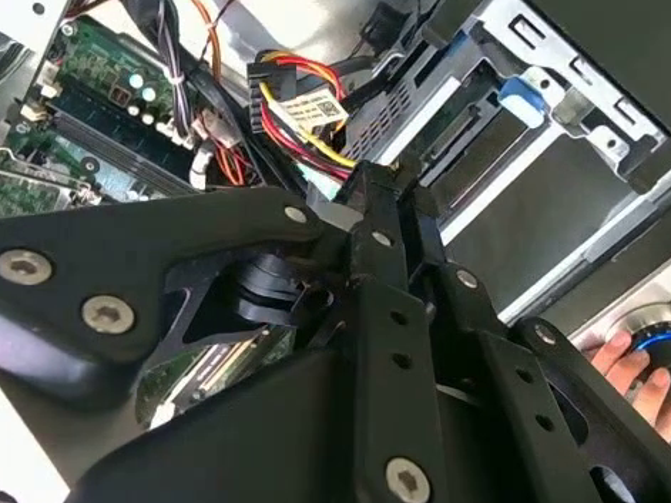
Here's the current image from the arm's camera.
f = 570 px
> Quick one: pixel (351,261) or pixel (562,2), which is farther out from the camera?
Pixel (562,2).
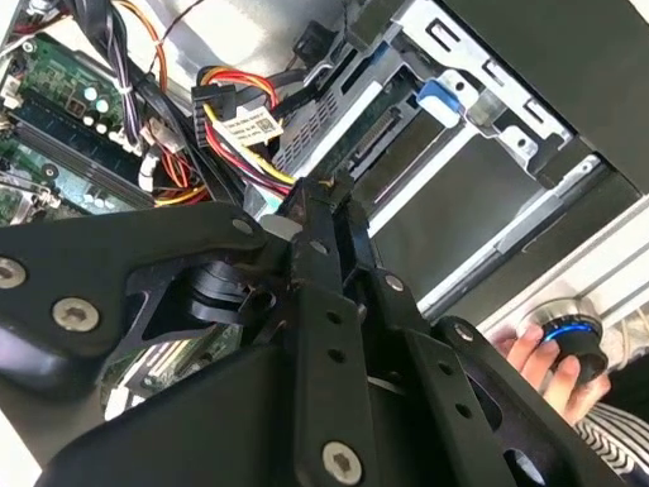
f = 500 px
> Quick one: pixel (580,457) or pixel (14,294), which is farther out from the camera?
Pixel (580,457).
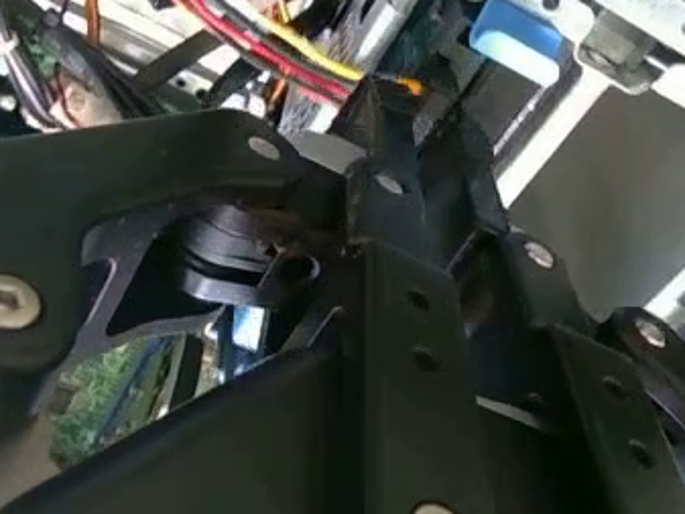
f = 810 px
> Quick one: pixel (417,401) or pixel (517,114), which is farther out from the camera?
Pixel (517,114).
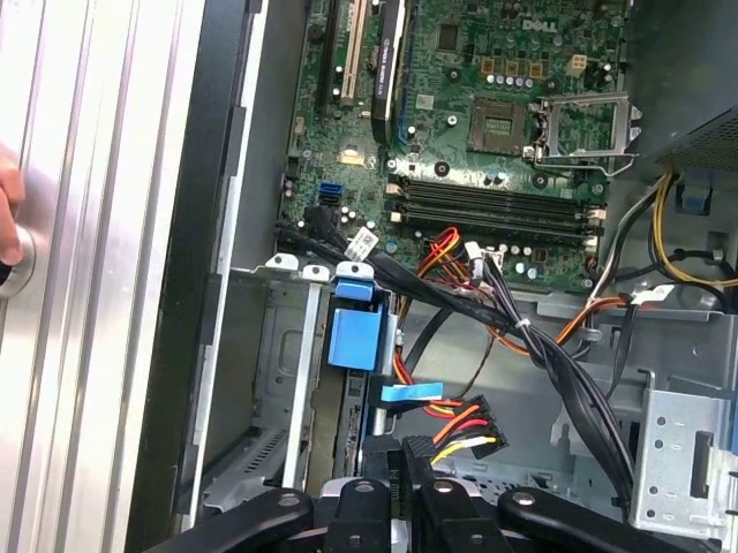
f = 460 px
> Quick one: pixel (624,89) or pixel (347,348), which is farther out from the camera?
Pixel (624,89).
